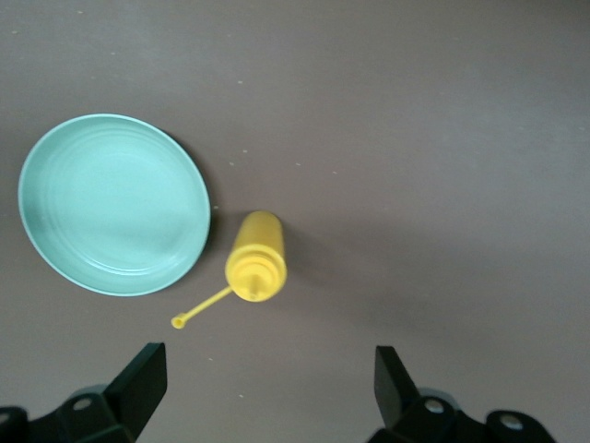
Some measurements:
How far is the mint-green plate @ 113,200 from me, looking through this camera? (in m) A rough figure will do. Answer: 0.40 m.
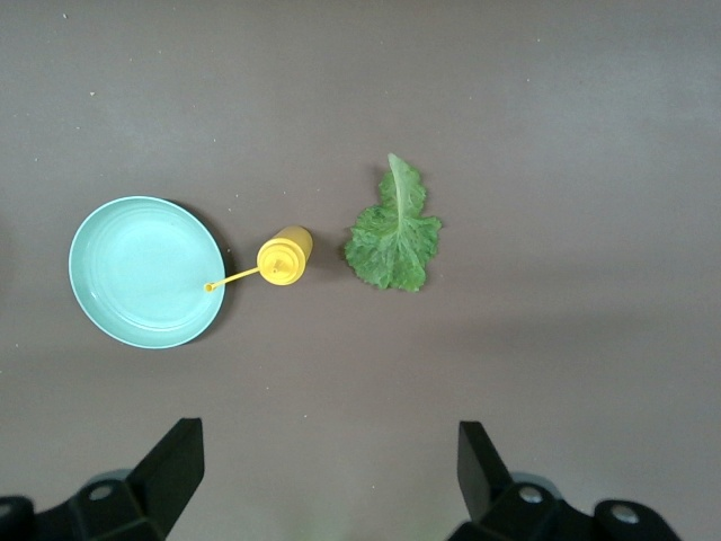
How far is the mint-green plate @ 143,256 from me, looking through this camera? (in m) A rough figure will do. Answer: 0.57 m.
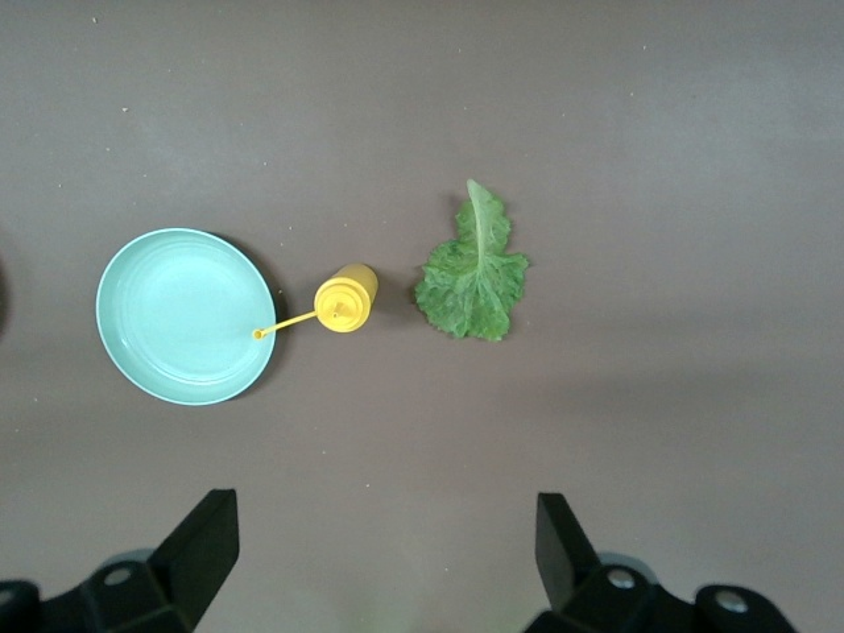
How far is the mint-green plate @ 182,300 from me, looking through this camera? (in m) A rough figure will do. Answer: 0.57 m.
